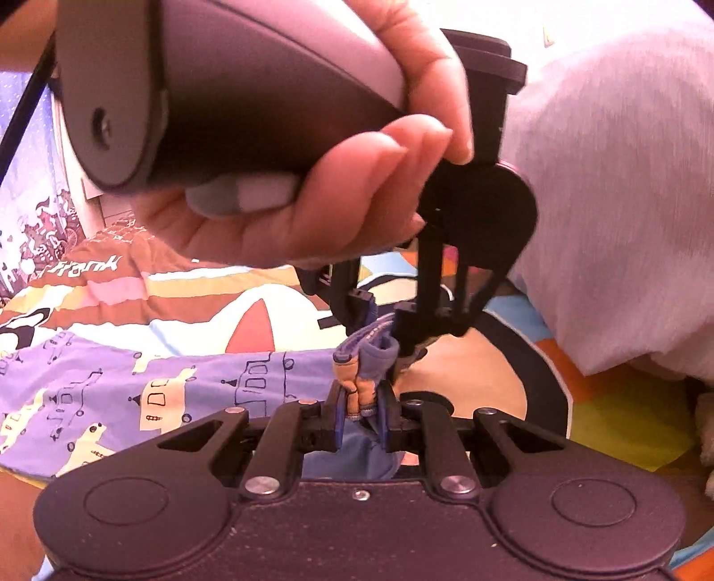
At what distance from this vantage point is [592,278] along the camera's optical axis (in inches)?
6.98

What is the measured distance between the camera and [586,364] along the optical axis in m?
0.191

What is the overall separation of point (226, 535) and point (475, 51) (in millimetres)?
146

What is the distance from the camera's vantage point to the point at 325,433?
90mm

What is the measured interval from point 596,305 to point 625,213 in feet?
0.206

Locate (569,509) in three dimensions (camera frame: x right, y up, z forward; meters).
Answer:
(0.037, -0.036, 0.042)

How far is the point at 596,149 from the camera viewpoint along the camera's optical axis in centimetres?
15.0

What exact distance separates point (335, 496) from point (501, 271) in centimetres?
11.4

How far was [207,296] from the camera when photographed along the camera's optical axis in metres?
0.383

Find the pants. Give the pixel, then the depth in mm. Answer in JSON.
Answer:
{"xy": [179, 380], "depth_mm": 233}

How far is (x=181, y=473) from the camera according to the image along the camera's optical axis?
5.3 centimetres

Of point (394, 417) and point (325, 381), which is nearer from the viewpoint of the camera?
point (394, 417)

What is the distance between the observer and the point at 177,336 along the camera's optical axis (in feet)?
1.012

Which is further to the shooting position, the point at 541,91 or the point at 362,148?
the point at 541,91

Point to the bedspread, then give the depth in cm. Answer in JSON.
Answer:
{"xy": [625, 420], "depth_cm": 17.8}

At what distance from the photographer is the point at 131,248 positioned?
574 mm

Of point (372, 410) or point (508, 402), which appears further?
point (508, 402)

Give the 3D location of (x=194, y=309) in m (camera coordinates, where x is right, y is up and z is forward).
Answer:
(-0.195, -0.003, 0.357)

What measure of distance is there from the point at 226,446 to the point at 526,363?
248 millimetres
